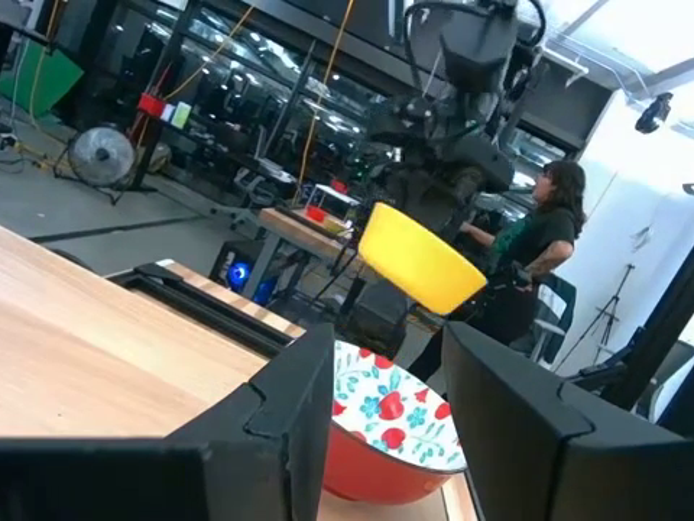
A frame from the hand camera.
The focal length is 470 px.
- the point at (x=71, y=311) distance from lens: 29.8 cm
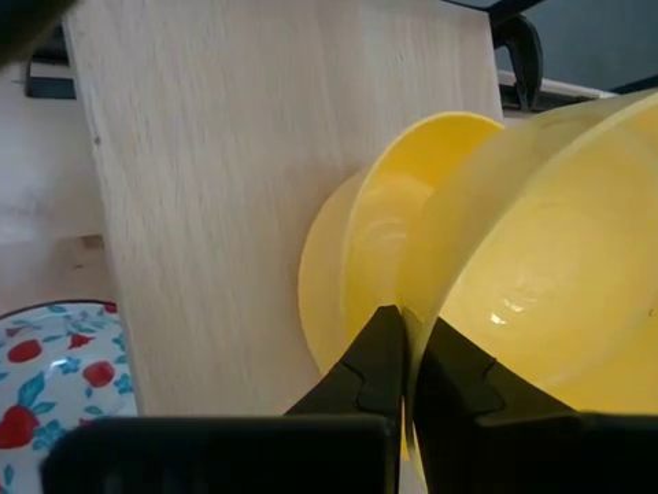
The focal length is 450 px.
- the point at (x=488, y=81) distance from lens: 22.1 cm
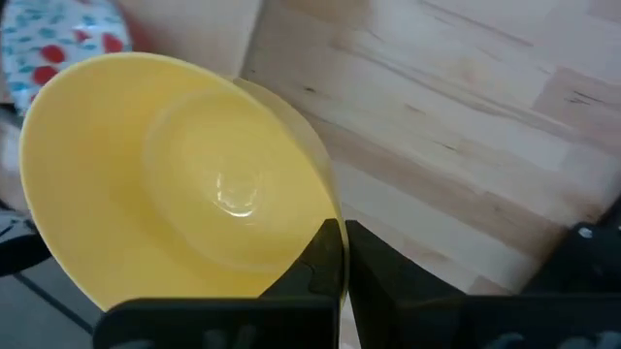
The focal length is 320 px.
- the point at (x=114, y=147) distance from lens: 13.4 cm
